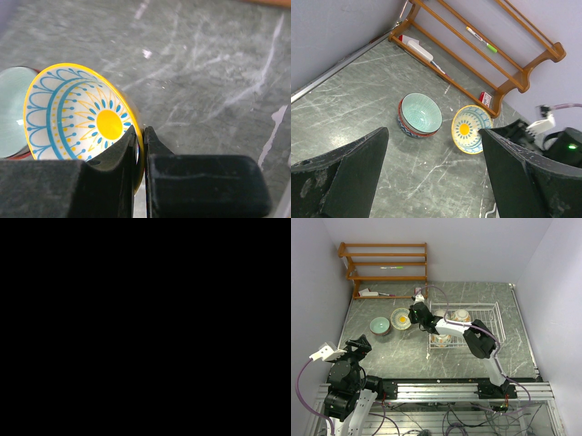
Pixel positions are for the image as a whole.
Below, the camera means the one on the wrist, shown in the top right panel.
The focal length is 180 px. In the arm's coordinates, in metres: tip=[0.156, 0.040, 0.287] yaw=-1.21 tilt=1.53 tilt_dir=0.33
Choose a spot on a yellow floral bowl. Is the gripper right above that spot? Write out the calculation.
Yellow floral bowl: pixel (469, 129)
Going straight down, the gripper lands at: (358, 194)
Offset right in the image ≈ 0.242 m
Offset up in the image ≈ 0.192 m
Image right, in the arm's axes = (cos(yaw), sin(yaw)) = (cos(-1.21), sin(-1.21)) = (0.353, -0.936)
Image up, in the arm's axes = (-sin(yaw), cos(yaw)) = (0.936, 0.353)
Move = offset right × image right + offset up × image up = 0.242 × (0.353, -0.936) + 0.192 × (0.936, 0.353) = (0.265, -0.159) m
New position = tip + move = (0.156, 0.040) + (0.265, -0.159) = (0.421, -0.119) m
Distance to move = √(0.265² + (-0.159)²) = 0.309 m
Lined up (within 0.02 m)? 0.309 ≥ 0.02, so no
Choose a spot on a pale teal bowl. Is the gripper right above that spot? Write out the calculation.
Pale teal bowl: pixel (420, 114)
Going straight down, the gripper lands at: (358, 194)
Offset right in the image ≈ 0.093 m
Offset up in the image ≈ 0.197 m
Image right, in the arm's axes = (cos(yaw), sin(yaw)) = (cos(-1.21), sin(-1.21)) = (0.353, -0.936)
Image up, in the arm's axes = (-sin(yaw), cos(yaw)) = (0.936, 0.353)
Move = offset right × image right + offset up × image up = 0.093 × (0.353, -0.936) + 0.197 × (0.936, 0.353) = (0.217, -0.018) m
New position = tip + move = (0.156, 0.040) + (0.217, -0.018) = (0.373, 0.022) m
Distance to move = √(0.217² + (-0.018)²) = 0.218 m
Lined up (within 0.02 m)? 0.218 ≥ 0.02, so no
